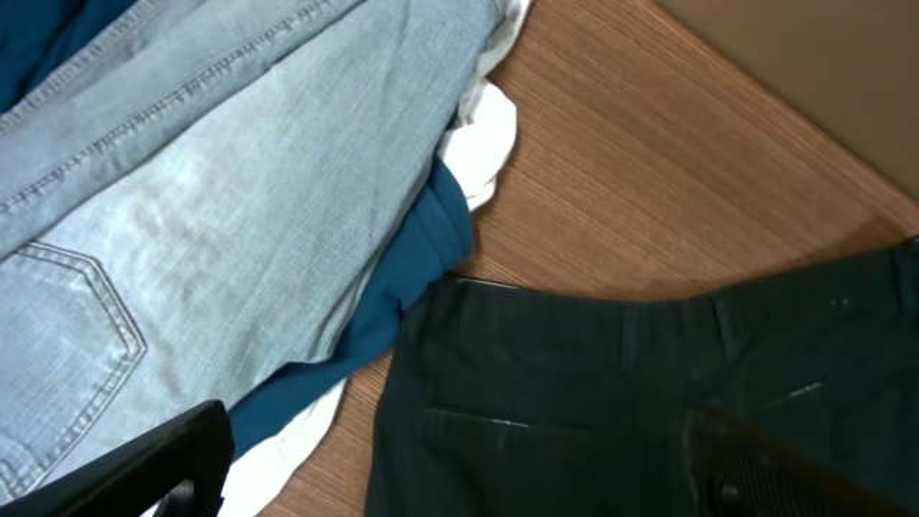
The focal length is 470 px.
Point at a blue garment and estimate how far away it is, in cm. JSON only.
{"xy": [432, 241], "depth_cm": 30.3}
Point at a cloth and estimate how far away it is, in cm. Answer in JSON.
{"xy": [187, 280], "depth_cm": 28.7}
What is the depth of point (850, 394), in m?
0.37
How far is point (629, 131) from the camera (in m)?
0.37
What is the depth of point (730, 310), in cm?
36.6
